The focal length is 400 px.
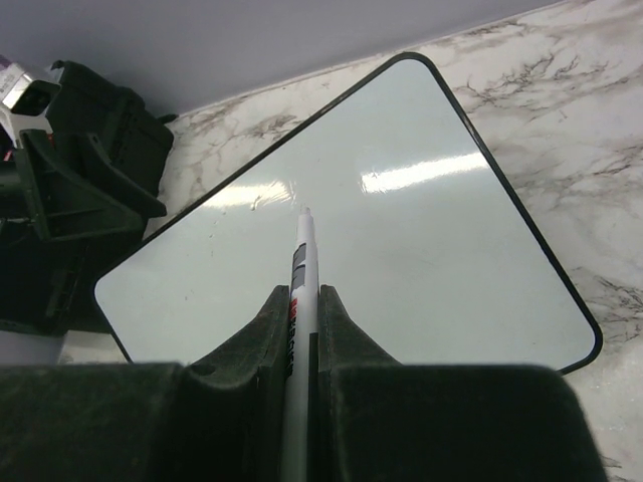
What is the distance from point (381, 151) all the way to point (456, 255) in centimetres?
10.9

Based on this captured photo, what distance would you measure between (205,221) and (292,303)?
282 millimetres

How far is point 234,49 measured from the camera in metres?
0.616

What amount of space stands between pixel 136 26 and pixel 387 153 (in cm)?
49.0

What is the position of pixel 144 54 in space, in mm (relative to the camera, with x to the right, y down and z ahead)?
(-297, -311, 645)

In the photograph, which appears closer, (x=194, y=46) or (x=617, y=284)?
(x=617, y=284)

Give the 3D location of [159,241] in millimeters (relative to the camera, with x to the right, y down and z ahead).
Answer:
(-168, -2, 400)

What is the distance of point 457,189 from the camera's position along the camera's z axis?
32.6cm

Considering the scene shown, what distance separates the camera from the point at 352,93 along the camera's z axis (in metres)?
0.339

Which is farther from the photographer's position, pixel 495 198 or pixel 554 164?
pixel 554 164

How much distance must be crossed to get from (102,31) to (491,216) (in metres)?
0.637

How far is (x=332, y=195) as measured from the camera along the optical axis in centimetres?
35.1

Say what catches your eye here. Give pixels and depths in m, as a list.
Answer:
- slim white marker [302, 252]: 0.152 m

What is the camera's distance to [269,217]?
1.207 ft

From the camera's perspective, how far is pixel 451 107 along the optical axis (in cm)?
32.0

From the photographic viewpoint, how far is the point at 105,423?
0.033 m

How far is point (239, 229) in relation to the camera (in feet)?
1.236

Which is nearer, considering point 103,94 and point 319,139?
point 319,139
